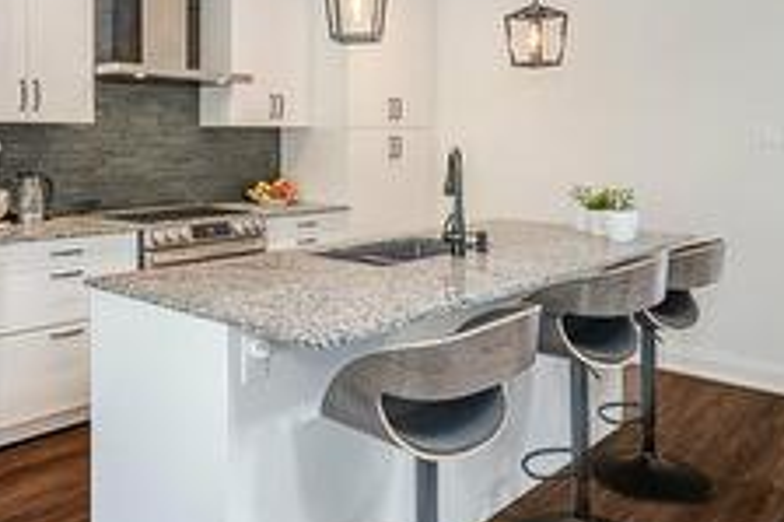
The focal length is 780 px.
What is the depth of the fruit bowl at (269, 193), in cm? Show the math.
Opposite edges: (245, 191), (298, 191)
True size ≈ 34.0 cm
Size in the image = 298 - 245 = 53 px
Depth = focal length * true size / size in the image = 780 * 34.0 / 53 = 500.4 cm
